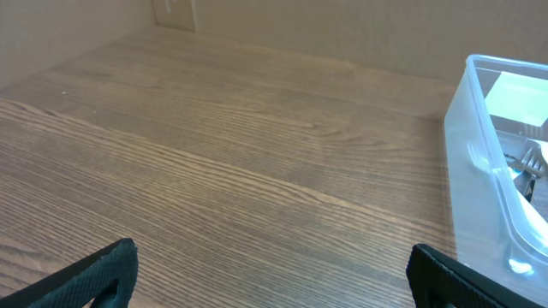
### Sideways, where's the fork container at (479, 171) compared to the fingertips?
Right by 18.1 cm

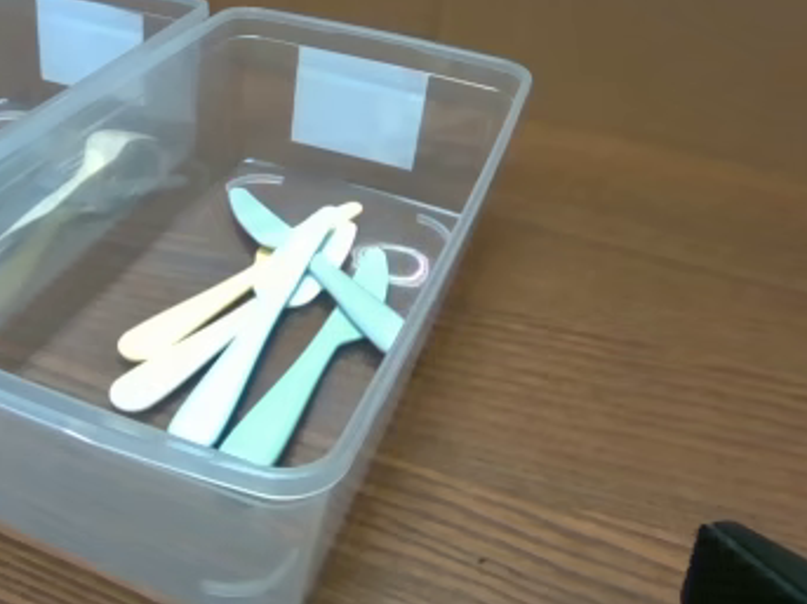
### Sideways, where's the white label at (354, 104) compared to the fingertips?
Right by 2.1 cm

